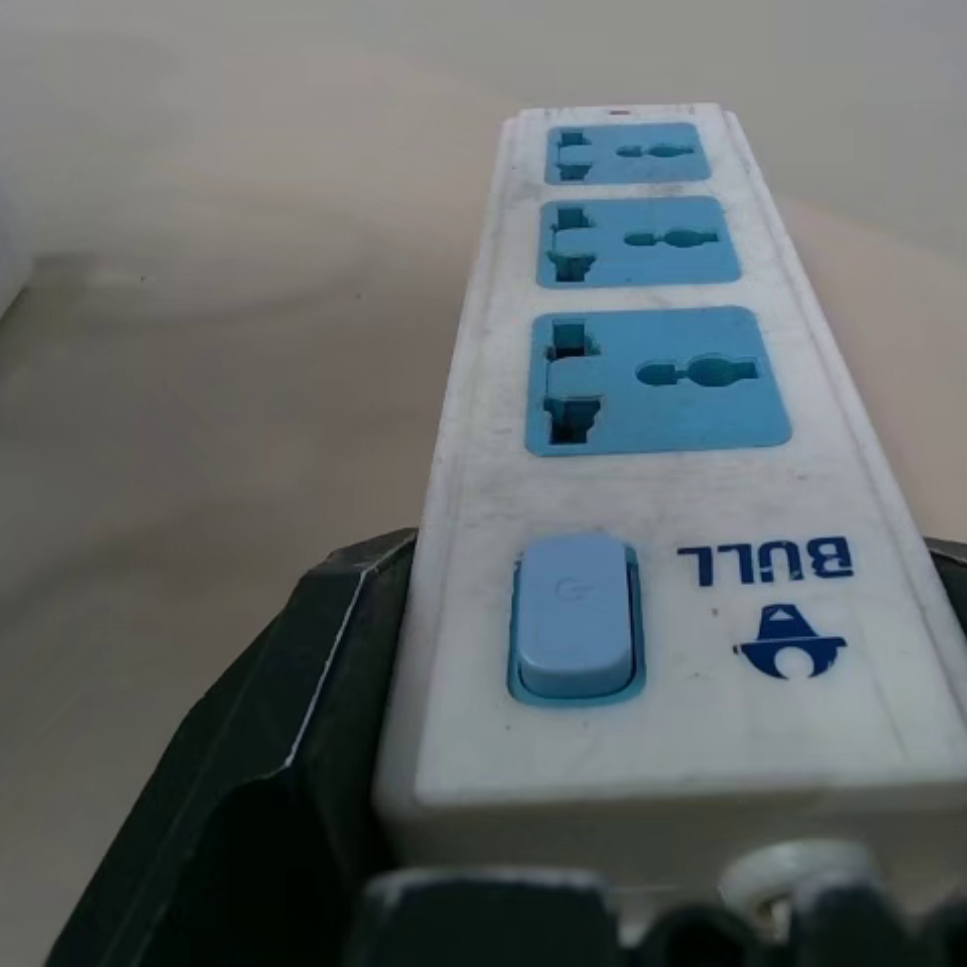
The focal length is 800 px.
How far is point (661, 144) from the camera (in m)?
0.166
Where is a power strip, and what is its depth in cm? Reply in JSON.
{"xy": [685, 673], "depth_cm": 7.1}
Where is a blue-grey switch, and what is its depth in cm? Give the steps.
Location: (575, 653)
Edge pixels: (516, 616), (631, 616)
Size in the image = 631 − 516 = 115 px
True size ≈ 1.0 cm
Distance from the camera = focal length × true size ÷ size in the image = 800 × 1.0 ÷ 115 = 7.0 cm
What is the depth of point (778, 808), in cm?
6.5
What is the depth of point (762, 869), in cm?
6.7
